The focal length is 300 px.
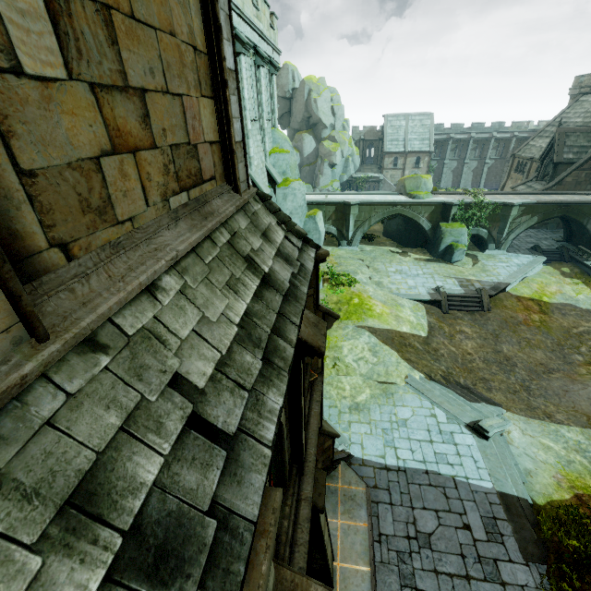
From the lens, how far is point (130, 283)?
7.59 ft

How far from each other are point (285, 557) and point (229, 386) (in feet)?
12.7

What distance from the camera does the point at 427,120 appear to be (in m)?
54.0

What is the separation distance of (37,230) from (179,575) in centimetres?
216

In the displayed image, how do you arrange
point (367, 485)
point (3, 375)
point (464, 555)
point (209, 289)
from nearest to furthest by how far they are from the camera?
point (3, 375) → point (209, 289) → point (464, 555) → point (367, 485)

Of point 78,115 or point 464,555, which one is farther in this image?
point 464,555

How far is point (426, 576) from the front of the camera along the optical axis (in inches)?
347

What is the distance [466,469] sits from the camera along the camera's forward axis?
1145 centimetres

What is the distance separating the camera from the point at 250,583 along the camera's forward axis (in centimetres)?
180

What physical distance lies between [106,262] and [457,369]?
19.0m

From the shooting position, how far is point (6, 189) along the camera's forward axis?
1630 millimetres

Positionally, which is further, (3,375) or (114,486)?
(114,486)

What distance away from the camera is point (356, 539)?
30.9 feet

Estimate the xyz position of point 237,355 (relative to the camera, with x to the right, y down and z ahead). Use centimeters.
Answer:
(-56, 58, 289)

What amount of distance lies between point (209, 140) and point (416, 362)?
16.2m

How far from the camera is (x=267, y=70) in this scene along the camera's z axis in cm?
1683

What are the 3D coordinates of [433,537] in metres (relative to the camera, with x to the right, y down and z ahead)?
(4.50, 7.90, 9.62)

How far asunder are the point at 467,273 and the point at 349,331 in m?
14.6

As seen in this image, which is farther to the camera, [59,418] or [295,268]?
[295,268]

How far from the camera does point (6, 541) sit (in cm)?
124

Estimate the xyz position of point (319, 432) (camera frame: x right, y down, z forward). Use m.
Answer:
(0.79, 4.40, 9.48)

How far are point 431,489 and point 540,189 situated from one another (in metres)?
36.5

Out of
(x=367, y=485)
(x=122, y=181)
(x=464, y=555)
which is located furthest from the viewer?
(x=367, y=485)
